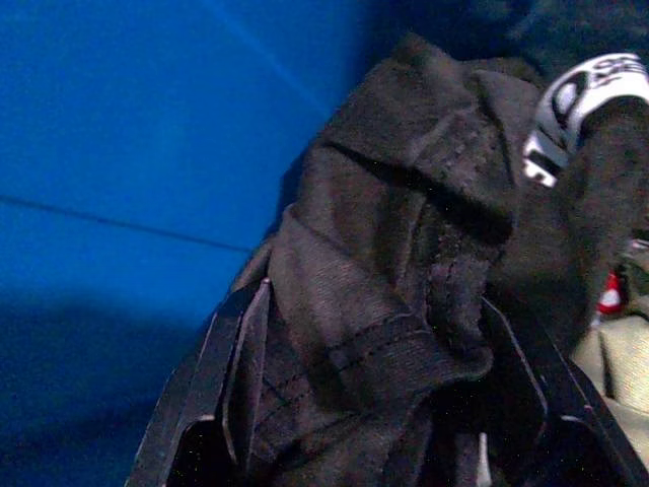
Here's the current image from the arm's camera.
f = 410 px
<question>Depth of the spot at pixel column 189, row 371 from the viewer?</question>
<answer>The spot at pixel column 189, row 371 lies at roughly 3.2 inches from the camera.</answer>
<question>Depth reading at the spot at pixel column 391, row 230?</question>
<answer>The depth of the spot at pixel column 391, row 230 is 4.0 inches.</answer>
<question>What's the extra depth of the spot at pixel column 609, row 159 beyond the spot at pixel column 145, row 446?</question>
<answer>Behind the spot at pixel column 145, row 446, at a greater camera distance, sits the spot at pixel column 609, row 159, by 1.3 inches.</answer>
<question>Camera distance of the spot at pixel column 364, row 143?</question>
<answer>Measured from the camera, the spot at pixel column 364, row 143 is 4.5 inches away.</answer>
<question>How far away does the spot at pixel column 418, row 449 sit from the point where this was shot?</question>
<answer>From where the picture was taken, the spot at pixel column 418, row 449 is about 3.5 inches away.</answer>
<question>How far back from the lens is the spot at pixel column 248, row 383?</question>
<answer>From the lens, the spot at pixel column 248, row 383 is about 3.2 inches away.</answer>
